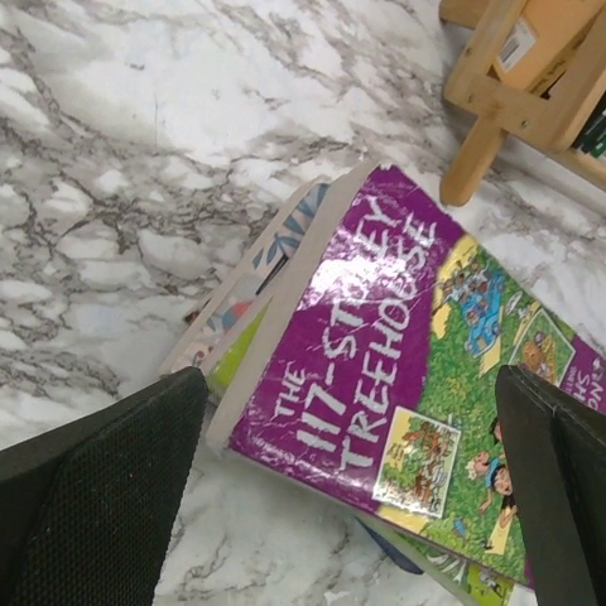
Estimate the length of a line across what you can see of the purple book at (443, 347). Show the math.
True size ≈ 12.6 cm
Opposite edges: (360, 511), (490, 257)
Apparent size = sqrt((490 - 360)^2 + (511 - 257)^2) = 285 px
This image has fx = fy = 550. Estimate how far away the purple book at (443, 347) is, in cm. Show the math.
Distance from the camera = focal length * true size / apparent size = 550 * 12.6 / 285 = 24.3 cm
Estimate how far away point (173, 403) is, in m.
0.12
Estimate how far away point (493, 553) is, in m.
0.25
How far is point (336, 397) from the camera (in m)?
0.21
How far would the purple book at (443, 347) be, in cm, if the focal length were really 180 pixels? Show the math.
Distance from the camera = focal length * true size / apparent size = 180 * 12.6 / 285 = 8.0 cm
